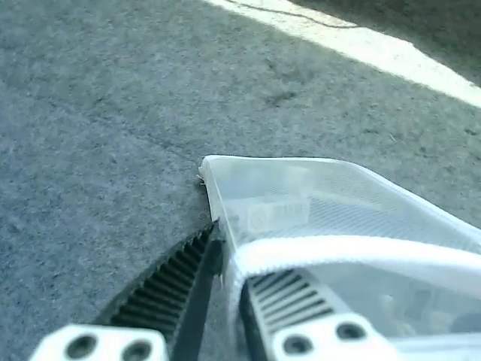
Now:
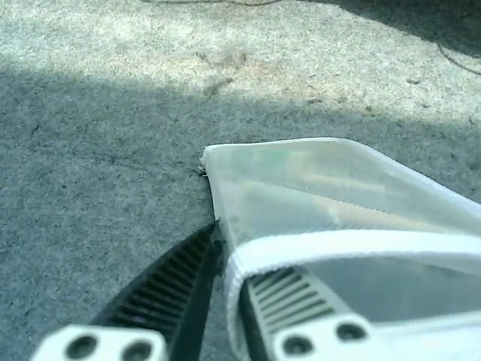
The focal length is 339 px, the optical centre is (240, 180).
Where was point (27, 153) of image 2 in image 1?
[86, 121]
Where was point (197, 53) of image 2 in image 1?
[266, 61]
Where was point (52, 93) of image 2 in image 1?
[121, 69]
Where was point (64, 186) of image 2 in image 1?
[115, 160]
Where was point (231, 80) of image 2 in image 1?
[295, 93]
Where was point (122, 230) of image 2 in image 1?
[161, 215]
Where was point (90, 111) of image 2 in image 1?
[154, 94]
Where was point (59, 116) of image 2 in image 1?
[124, 93]
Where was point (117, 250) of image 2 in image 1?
[152, 233]
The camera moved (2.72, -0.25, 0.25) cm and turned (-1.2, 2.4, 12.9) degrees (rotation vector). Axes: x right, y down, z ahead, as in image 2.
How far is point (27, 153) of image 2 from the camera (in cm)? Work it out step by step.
In image 1: (86, 121)
Lens distortion: small
Corrected for the turn = (86, 121) rotated by (1.2, -2.4, -12.9) degrees = (58, 151)
Disparity in x = 58 − 27 = 31 px
Pixels from centre = 58 − 240 = -182 px
Depth = (focal length × move right − pixels from centre × move ahead) / disparity = (339 × 2.72 − (-182) × 0.25) / 31 = (922.08 − (-45.5)) / 31 = 967.58 / 31 = 31.2 cm
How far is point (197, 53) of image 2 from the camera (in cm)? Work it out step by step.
In image 1: (266, 61)
Lens distortion: small
Corrected for the turn = (266, 61) rotated by (1.2, -2.4, -12.9) degrees = (224, 52)
Disparity in x = 224 − 197 = 27 px
Pixels from centre = 224 − 240 = -16 px
Depth = (focal length × move right − pixels from centre × move ahead) / disparity = (339 × 2.72 − (-16) × 0.25) / 27 = (922.08 − (-4)) / 27 = 926.08 / 27 = 34.3 cm
